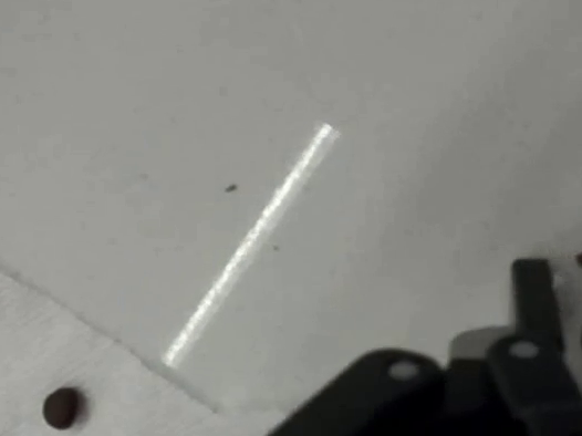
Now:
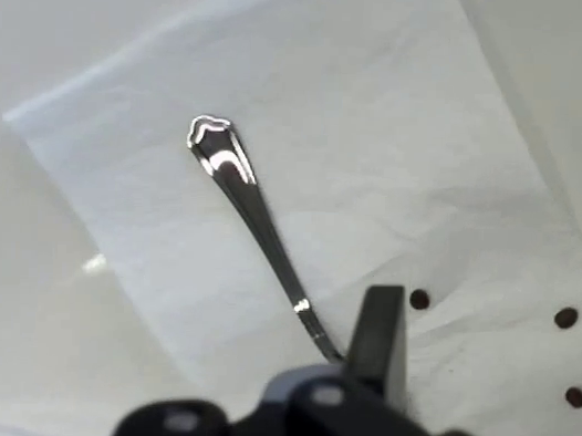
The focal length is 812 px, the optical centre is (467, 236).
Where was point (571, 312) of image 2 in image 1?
[68, 396]
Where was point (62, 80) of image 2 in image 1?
out of view
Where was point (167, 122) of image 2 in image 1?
out of view
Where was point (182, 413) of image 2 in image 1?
on the gripper
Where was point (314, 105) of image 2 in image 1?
out of view
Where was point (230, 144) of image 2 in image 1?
out of view
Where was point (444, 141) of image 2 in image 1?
out of view
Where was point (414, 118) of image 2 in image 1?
out of view
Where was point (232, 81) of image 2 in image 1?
out of view
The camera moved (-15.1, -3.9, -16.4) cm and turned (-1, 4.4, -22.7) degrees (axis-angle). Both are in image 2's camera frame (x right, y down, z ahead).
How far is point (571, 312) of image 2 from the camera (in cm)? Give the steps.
Same point in image 1: (68, 396)
Lens distortion: small
Corrected for the turn = (68, 396) rotated by (1, -4.4, 22.7) degrees = (-40, 203)
Disparity in x = -40 - 571 = -611 px
Pixels from centre = -40 - 467 = -507 px
Depth = (focal length × move right - pixels from centre × move ahead) / disparity = (812 × (-15.1) - (-507) × (-16.4)) / (-611) = (-12261.2 - 8314.8) / (-611) = -20576 / (-611) = 33.7 cm
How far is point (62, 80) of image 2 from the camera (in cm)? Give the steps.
Same point in image 1: out of view, so can't triangulate
Depth ≈ 31.8 cm
